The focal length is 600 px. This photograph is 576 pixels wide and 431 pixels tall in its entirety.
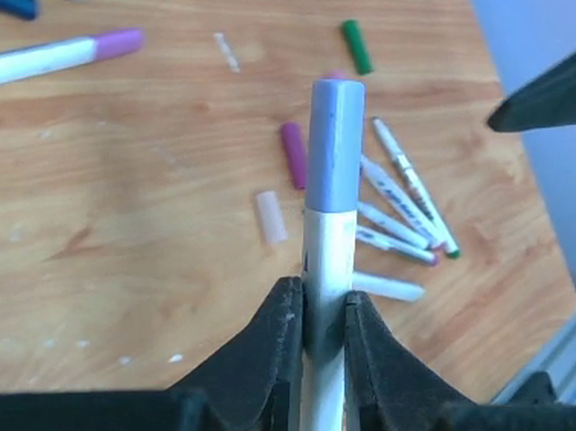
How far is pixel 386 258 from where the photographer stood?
41.8 centimetres

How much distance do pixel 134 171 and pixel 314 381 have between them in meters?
0.19

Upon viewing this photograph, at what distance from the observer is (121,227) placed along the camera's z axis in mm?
290

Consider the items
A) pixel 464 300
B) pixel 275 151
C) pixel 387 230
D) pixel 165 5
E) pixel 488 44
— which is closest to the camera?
pixel 165 5

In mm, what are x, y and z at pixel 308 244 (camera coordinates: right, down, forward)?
(5, 7, 140)

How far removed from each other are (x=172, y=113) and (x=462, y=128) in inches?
12.34

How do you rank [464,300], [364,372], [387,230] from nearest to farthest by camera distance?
[364,372] → [387,230] → [464,300]

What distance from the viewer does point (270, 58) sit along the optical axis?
0.39 metres

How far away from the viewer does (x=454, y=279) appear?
18.51 inches

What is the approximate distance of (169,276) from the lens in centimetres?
29.9

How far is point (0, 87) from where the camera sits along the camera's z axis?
270 millimetres

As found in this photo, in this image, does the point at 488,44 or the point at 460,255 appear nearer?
the point at 460,255

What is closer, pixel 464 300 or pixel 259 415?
pixel 259 415

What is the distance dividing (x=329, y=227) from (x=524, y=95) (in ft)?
0.30

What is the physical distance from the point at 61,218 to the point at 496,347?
363mm

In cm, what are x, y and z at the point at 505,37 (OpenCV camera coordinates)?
(25.0, -20.6, 67.3)

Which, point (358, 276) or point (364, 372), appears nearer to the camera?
point (364, 372)

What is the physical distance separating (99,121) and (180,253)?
7.6 centimetres

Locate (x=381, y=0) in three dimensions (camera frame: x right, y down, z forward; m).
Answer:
(0.081, -0.184, 0.509)

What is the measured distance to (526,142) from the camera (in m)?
0.68

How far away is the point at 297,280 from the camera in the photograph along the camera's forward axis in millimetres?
150

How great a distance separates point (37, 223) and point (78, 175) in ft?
0.10

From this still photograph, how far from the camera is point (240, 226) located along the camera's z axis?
0.34 m
